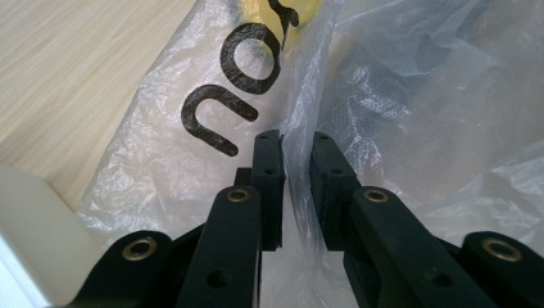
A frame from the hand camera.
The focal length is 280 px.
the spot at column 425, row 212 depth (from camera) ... 174 mm
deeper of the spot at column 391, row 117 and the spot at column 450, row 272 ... the spot at column 391, row 117
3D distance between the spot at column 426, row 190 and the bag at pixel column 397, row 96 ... 65 mm
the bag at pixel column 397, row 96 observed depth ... 188 mm
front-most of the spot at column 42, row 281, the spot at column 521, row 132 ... the spot at column 42, row 281
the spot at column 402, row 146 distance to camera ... 183 mm
